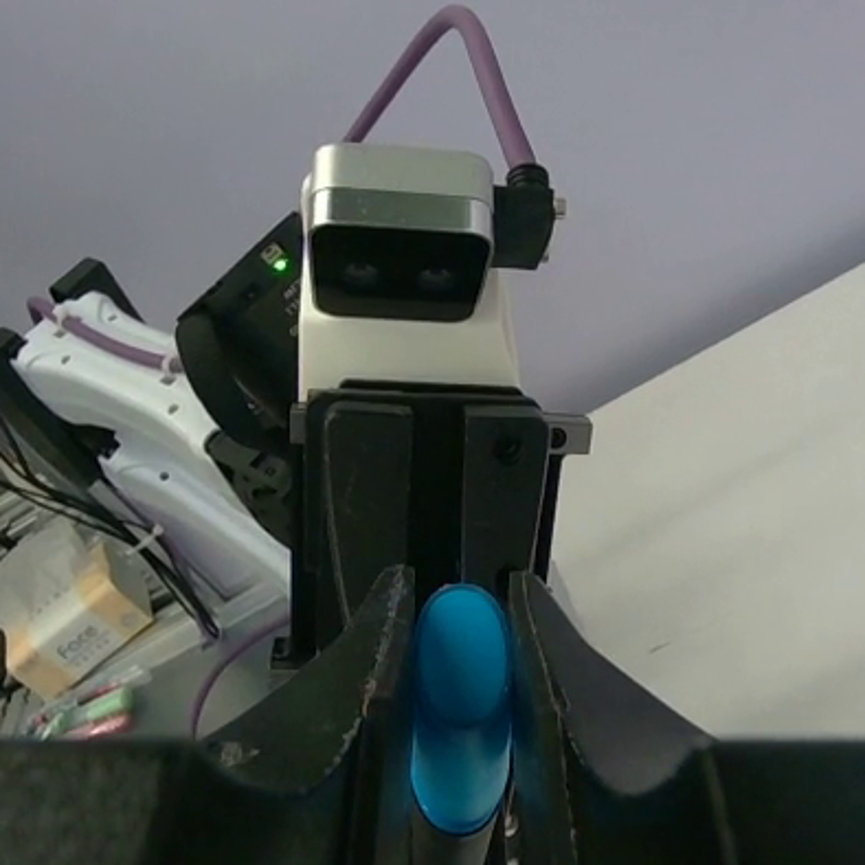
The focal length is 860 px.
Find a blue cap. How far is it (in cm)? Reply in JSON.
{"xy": [462, 628], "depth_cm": 12.2}
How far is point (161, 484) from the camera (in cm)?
50.8
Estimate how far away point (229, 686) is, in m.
0.771
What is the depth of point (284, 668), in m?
0.250
